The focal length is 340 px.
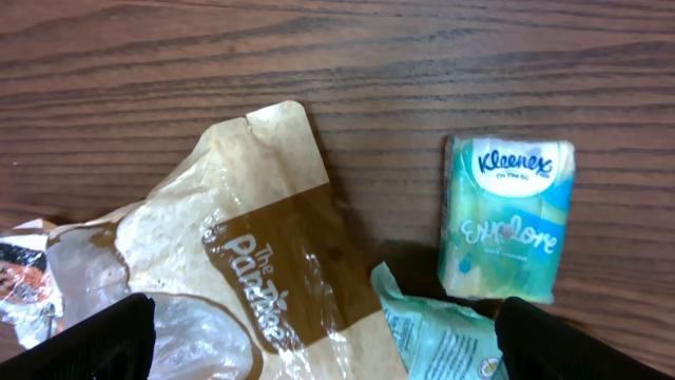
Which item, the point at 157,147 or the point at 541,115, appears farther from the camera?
the point at 157,147

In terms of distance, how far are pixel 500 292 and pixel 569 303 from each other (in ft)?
0.187

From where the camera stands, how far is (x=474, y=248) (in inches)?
6.14

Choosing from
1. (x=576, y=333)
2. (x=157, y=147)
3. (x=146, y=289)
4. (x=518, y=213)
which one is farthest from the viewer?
(x=157, y=147)

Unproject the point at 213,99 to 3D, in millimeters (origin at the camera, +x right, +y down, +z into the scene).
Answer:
(-65, -48, 184)

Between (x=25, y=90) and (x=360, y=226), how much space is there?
209 millimetres

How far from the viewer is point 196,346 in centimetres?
17.7

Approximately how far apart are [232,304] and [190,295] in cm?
2.2

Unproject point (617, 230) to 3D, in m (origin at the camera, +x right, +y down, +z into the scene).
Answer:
(0.143, 0.021, 0.171)

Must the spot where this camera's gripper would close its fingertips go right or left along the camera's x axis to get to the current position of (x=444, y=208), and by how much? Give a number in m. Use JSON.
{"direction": "right", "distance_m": 0.052}

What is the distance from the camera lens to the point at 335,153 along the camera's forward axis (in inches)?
7.14

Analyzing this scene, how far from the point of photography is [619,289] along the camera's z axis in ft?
0.580

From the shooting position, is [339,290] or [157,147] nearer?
[339,290]

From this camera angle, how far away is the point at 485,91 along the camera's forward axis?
0.545 ft

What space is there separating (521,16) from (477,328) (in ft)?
0.487

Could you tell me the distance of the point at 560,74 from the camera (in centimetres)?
16.0

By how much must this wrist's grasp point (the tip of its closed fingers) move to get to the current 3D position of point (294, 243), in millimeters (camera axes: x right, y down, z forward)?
(-18, -9, 65)

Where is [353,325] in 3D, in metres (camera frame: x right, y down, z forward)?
(0.010, 0.067, 0.167)

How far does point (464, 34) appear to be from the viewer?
0.162 meters

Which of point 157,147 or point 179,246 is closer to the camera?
point 179,246

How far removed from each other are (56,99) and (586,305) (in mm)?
317

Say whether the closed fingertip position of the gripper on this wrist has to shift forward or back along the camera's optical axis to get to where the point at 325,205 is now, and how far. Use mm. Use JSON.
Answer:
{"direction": "forward", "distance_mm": 72}

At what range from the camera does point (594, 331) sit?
0.183 meters

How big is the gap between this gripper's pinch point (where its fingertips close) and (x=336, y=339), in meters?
0.082

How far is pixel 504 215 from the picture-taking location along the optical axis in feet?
0.496

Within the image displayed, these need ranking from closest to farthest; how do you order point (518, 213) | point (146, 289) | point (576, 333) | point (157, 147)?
point (576, 333) → point (518, 213) → point (146, 289) → point (157, 147)

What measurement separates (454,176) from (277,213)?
0.082 metres
